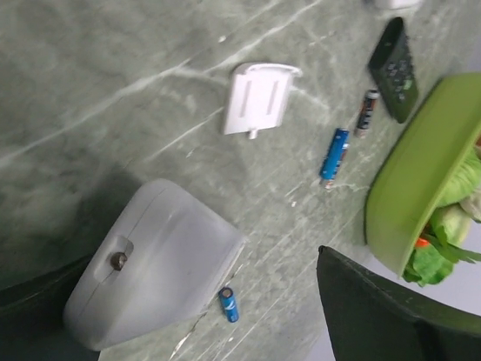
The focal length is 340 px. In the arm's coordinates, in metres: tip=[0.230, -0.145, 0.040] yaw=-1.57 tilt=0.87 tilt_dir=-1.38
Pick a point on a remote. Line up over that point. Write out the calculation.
Remote: at (394, 71)
Going straight down, the gripper lands at: (166, 216)
Gap right in the picture ≈ 0.224 m
Gap up in the picture ≈ 0.013 m
Picture right, in the arm's axes = (cos(yaw), sin(yaw)) = (cos(-1.57), sin(-1.57)) = (0.001, -1.000)
Picture up, in the arm's axes = (-sin(yaw), cos(yaw)) = (1.000, 0.001)
Move = gap right × picture right + gap up × picture up = 0.224 × (0.001, -1.000) + 0.013 × (1.000, 0.001) = (0.013, -0.224) m
Goal = tip + move = (0.230, -0.145) + (0.013, -0.224) = (0.243, -0.369) m
Distance to move = √(0.013² + (-0.224)²) = 0.224 m
Lined up before the move (within 0.02 m)? 0.224 ≥ 0.02, so no
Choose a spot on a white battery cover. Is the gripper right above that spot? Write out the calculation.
White battery cover: at (257, 96)
Going straight down, the gripper lands at: (166, 216)
Gap right in the picture ≈ 0.065 m
Gap up in the picture ≈ 0.040 m
Picture right, in the arm's axes = (cos(yaw), sin(yaw)) = (cos(-1.57), sin(-1.57)) = (0.001, -1.000)
Picture up, in the arm's axes = (-sin(yaw), cos(yaw)) = (1.000, 0.001)
Move = gap right × picture right + gap up × picture up = 0.065 × (0.001, -1.000) + 0.040 × (1.000, 0.001) = (0.040, -0.065) m
Goal = tip + move = (0.230, -0.145) + (0.040, -0.065) = (0.270, -0.210) m
Distance to move = √(0.040² + (-0.065)²) = 0.076 m
Lined up (within 0.02 m)? 0.076 ≥ 0.02, so no
